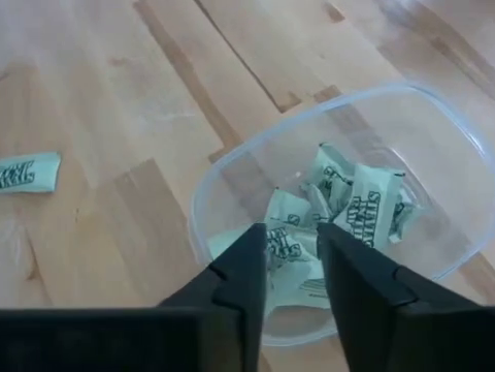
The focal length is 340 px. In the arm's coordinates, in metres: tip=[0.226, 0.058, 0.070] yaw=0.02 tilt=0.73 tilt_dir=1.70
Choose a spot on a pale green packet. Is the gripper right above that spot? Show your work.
Pale green packet: at (364, 218)
Where the gripper would land: (302, 265)
Gap right in the picture ≈ 0.031 m
Gap up in the picture ≈ 0.023 m
Picture right, in the arm's axes = (cos(yaw), sin(yaw)) = (cos(0.02), sin(0.02)) = (1.000, 0.020)
Picture up, in the arm's axes = (-sin(yaw), cos(yaw)) = (-0.020, 1.000)
Move = gap right * picture right + gap up * picture up = 0.031 * (1.000, 0.020) + 0.023 * (-0.020, 1.000) = (0.031, 0.024) m
Goal = tip + move = (0.226, 0.058) + (0.031, 0.024) = (0.257, 0.082) m
Distance to move = sqrt(0.031^2 + 0.024^2) = 0.039 m
Lined up (within 0.02 m)? 0.039 >= 0.02, so no
